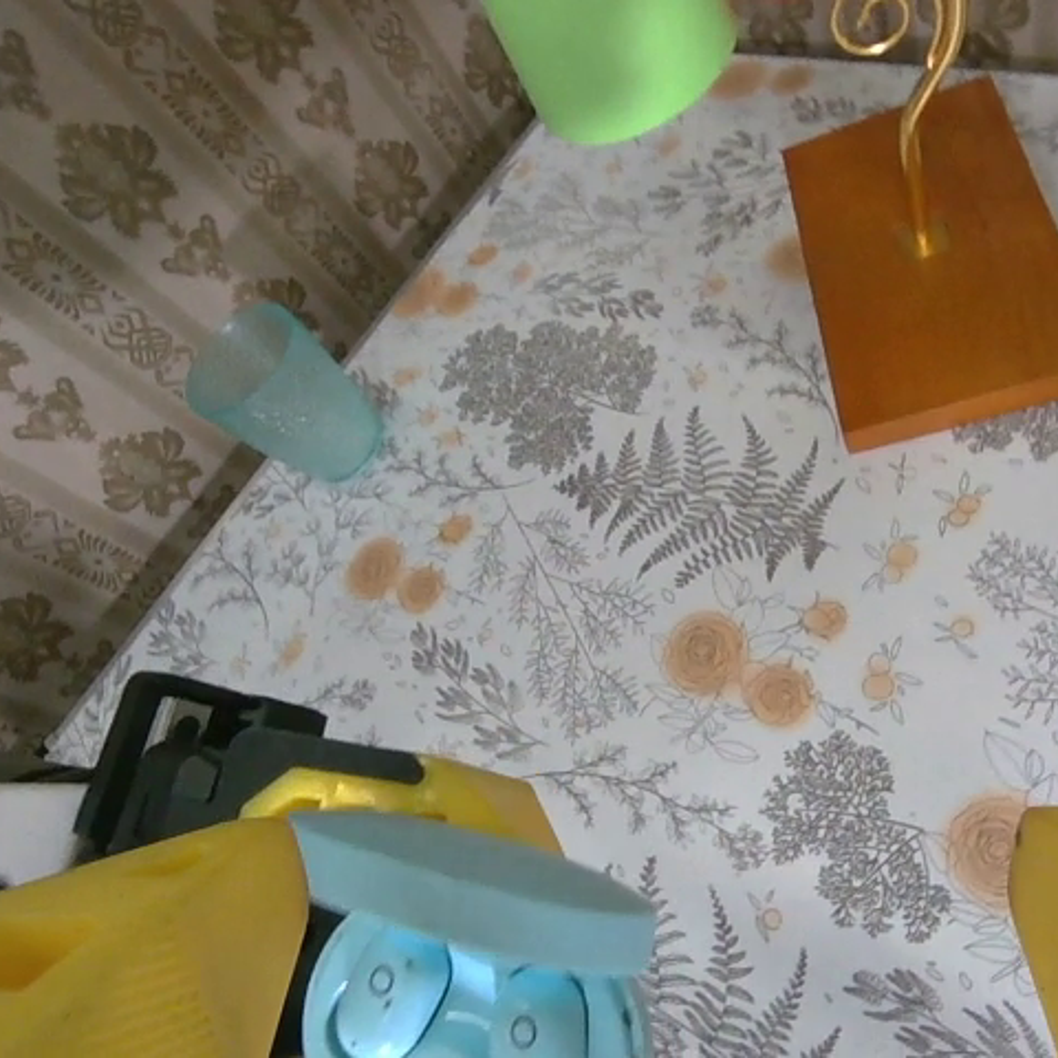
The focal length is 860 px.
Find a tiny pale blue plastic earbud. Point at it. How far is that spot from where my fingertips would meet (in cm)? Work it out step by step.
Where the fingertips would meet: pixel (658, 856), depth ≈ 9.3 cm
Tiny pale blue plastic earbud: pixel (541, 1012), depth ≈ 12.9 cm
Ahead = object depth − fingertip depth = 12.9 − 9.3 = 3.6 cm
Right of the fingertips ≈ -1.7 cm
Down from the fingertips ≈ 3.8 cm
Distance = √(ahead² + right² + down²) = √(3.6² + (-1.7)² + 3.8²) = 5.5 cm
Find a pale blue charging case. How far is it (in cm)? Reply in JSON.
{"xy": [481, 946], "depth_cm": 10.5}
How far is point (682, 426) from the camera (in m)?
0.466
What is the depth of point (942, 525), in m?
0.384
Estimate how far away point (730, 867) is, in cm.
35.0
